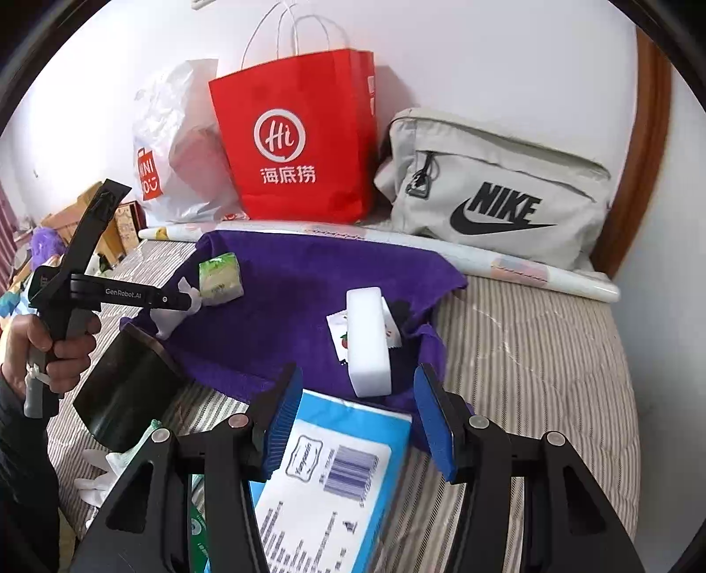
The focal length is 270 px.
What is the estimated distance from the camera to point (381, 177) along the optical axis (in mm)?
363

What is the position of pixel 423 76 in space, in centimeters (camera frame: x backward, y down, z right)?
(-30.6, -34.7, 10.0)

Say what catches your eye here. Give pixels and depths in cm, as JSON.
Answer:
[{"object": "blue-and-white packet", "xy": [336, 476], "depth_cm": 13.5}, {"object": "fuzzy purple towel", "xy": [309, 308], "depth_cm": 30.2}, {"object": "smooth white rectangular sponge block", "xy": [369, 344], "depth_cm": 19.9}, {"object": "small sachet", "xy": [340, 334], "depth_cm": 27.1}]

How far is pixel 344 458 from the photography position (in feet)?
0.469

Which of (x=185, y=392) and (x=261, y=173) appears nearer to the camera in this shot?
(x=185, y=392)

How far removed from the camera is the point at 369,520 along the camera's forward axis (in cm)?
11.6

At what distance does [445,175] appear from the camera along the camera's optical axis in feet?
0.990

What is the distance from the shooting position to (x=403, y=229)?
0.364 m

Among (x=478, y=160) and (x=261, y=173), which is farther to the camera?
(x=261, y=173)

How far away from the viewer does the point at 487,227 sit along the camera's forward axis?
30.5 centimetres

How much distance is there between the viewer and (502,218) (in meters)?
0.292

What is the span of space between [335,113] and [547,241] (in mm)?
321

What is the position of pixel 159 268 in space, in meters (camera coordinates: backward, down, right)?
(-0.389, -0.057, -0.355)

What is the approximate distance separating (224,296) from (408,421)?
25.2 centimetres

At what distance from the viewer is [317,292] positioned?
0.318 meters

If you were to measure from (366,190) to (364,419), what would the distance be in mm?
330

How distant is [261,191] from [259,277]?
6.70 inches

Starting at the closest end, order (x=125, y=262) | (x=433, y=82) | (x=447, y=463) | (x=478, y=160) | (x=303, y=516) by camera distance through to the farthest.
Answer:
(x=447, y=463) → (x=303, y=516) → (x=478, y=160) → (x=433, y=82) → (x=125, y=262)
